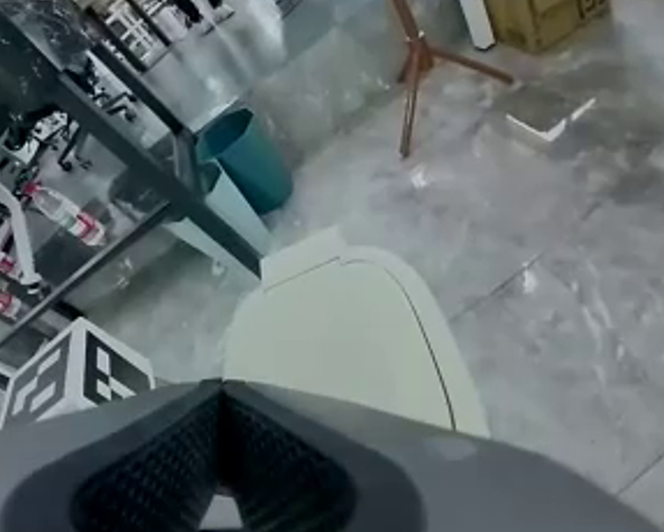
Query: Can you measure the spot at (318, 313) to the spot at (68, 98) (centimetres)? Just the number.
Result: 51.5
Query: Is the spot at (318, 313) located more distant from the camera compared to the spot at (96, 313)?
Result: nope
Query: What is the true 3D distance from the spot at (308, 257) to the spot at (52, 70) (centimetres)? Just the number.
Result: 48.8
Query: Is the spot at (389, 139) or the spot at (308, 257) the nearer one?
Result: spot at (308, 257)
